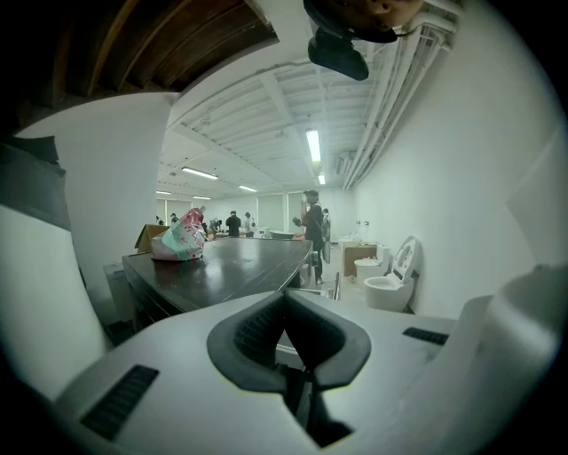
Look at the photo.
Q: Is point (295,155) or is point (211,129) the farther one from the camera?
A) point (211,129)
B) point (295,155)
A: B) point (295,155)
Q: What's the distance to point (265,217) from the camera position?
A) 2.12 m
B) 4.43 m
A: B) 4.43 m
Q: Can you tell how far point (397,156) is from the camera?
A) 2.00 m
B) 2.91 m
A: A) 2.00 m
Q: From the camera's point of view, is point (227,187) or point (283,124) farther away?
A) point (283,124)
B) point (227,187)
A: B) point (227,187)
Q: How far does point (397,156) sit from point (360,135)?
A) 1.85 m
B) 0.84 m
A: B) 0.84 m
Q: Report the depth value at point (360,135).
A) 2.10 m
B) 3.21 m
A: A) 2.10 m
